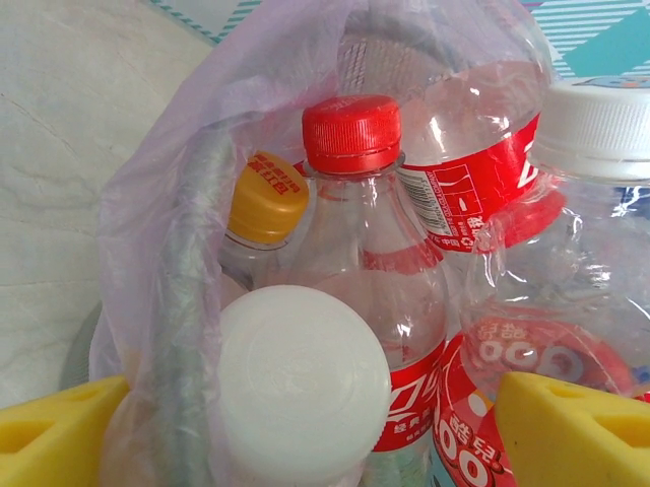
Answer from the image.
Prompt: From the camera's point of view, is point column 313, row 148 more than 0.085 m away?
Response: Yes.

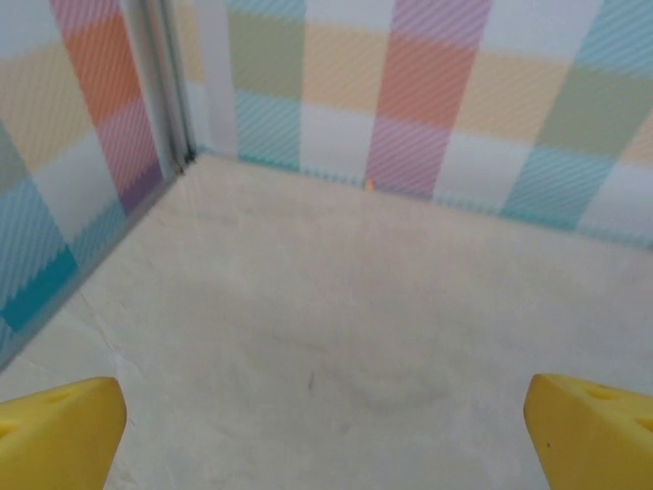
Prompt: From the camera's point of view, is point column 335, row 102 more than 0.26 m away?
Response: Yes.

